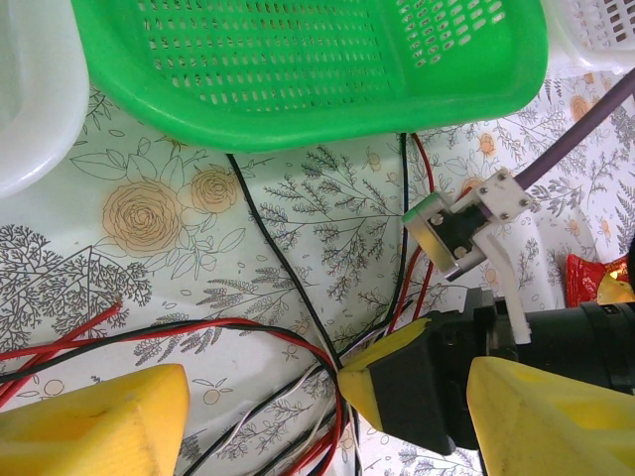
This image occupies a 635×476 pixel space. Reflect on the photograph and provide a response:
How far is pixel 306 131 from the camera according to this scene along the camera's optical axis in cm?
14.8

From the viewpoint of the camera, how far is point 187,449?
0.652ft

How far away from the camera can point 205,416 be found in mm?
205

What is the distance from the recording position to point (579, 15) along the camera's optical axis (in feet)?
1.362

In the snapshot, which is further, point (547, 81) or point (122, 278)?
point (547, 81)

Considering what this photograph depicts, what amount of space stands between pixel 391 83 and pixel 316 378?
0.222 m

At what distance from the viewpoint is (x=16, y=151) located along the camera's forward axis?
0.321 feet

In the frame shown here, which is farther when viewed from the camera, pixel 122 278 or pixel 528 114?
pixel 528 114

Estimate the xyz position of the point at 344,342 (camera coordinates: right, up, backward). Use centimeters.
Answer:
(1.5, -6.7, -25.0)

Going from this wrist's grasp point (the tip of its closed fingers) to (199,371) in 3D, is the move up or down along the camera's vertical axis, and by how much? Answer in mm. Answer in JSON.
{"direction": "down", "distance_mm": 37}

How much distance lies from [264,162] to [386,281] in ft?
0.383

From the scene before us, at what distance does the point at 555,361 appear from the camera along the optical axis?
0.166 m

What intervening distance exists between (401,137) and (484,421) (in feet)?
0.807

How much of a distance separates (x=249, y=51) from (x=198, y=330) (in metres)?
0.177

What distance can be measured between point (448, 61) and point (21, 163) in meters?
0.267

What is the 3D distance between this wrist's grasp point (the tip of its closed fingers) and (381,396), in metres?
0.116

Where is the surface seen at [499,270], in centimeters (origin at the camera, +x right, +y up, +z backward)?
(7.8, -1.4, -16.9)

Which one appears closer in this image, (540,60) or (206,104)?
(206,104)

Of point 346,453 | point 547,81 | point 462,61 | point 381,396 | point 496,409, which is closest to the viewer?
point 496,409

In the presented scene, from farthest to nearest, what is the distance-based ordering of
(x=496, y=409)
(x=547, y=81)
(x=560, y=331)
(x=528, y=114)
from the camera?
(x=547, y=81)
(x=528, y=114)
(x=560, y=331)
(x=496, y=409)

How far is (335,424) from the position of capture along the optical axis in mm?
236

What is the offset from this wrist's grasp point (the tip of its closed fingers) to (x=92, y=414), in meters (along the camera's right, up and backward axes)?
(-0.045, 0.001, 0.022)

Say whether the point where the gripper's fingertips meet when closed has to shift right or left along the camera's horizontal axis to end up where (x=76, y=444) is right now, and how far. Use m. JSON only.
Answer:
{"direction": "left", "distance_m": 0.040}

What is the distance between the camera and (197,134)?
0.130 meters

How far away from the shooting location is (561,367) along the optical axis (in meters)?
0.165

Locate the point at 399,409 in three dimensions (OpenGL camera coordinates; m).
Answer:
(0.039, -0.085, -0.193)

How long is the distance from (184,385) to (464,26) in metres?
0.282
